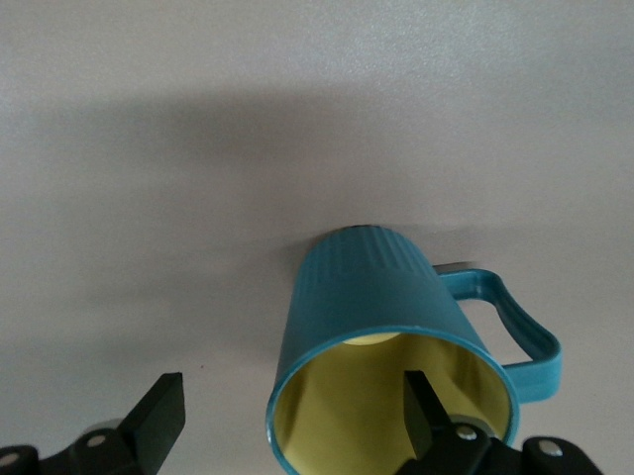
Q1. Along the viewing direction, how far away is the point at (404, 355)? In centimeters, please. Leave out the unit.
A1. 20.0

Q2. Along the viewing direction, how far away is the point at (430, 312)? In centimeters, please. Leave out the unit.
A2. 13.0

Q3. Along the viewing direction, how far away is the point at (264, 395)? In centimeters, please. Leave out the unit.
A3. 23.8

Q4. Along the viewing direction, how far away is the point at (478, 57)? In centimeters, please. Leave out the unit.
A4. 16.7

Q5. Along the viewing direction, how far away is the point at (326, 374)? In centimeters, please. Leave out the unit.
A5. 19.4

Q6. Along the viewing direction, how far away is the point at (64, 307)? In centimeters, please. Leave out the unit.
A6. 21.5

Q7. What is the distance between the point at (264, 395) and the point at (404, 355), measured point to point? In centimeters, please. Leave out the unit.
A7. 9.4

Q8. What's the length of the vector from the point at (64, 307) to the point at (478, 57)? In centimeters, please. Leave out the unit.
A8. 24.9

